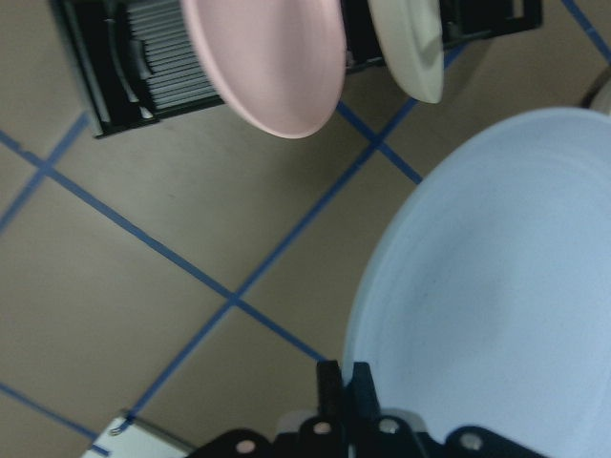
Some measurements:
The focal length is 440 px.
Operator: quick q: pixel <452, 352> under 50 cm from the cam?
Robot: yes
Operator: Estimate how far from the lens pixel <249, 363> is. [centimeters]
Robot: about 54.2 cm
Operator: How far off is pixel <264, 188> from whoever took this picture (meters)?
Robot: about 0.480 m
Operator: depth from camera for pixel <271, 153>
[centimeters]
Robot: about 47.0 cm
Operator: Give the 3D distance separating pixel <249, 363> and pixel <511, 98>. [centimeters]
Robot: about 43.1 cm
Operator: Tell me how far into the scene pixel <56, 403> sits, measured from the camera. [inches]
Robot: about 20.4 in
